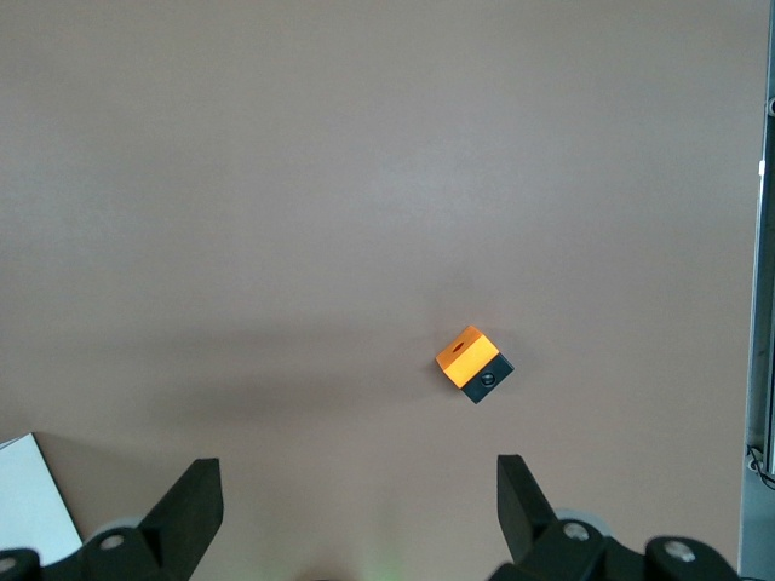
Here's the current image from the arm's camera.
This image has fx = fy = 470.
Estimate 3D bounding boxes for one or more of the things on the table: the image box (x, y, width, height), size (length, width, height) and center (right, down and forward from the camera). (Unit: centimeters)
orange and black block: [436, 326, 77, 77], [7.3, 7.1, 7.6], [11.4, 9.6, 64.4] cm

